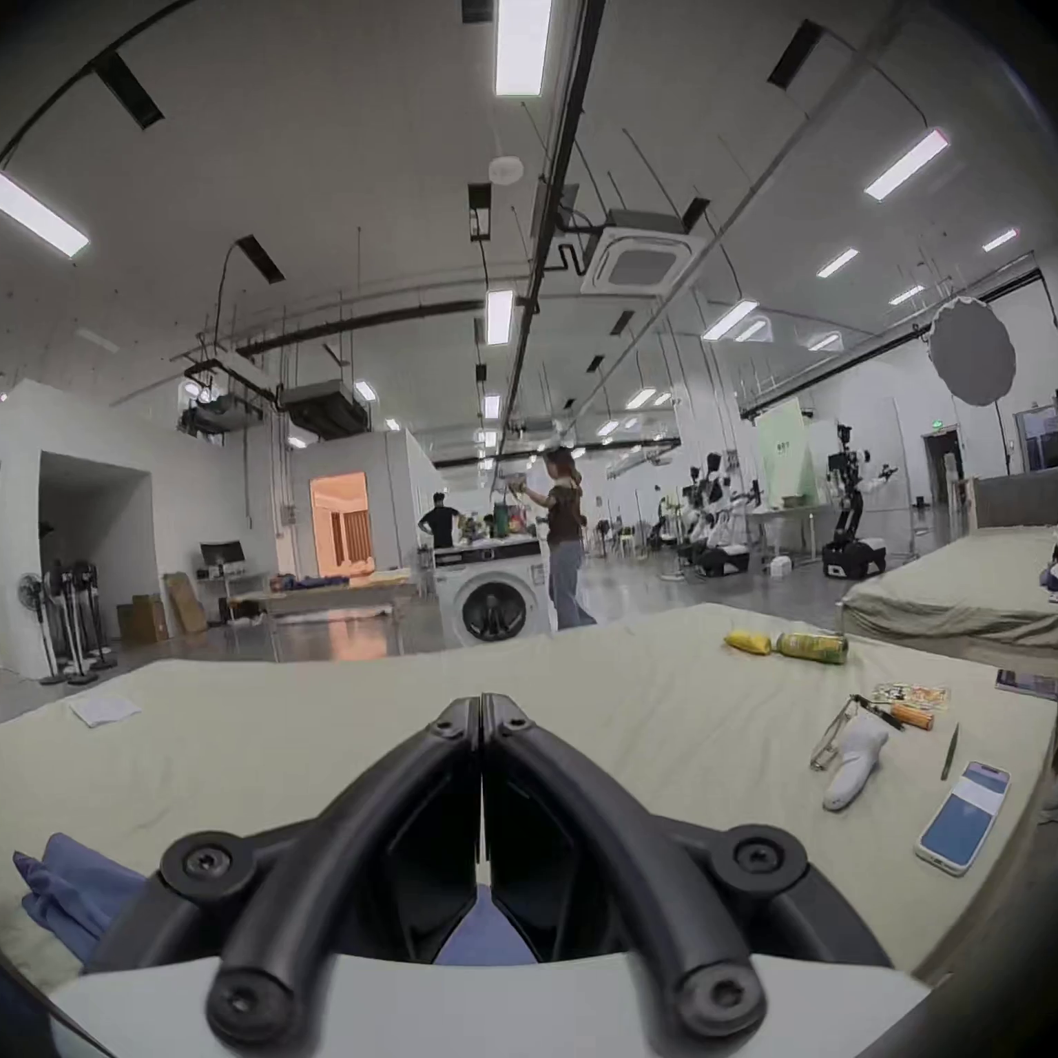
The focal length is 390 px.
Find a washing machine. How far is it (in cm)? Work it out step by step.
Position in the image: (492, 593)
Edges: (438, 597), (546, 584)
Size in the image = sqrt((546 - 438)^2 + (597 - 584)^2) = 109 px
True size: about 59.3 cm
Depth = focal length * true size / size in the image = 390 * 59.3 / 109 = 212.2 cm
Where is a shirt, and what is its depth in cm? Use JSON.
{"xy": [437, 519], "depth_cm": 624.7}
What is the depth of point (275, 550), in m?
6.162
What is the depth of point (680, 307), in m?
6.489
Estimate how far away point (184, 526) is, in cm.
479.3
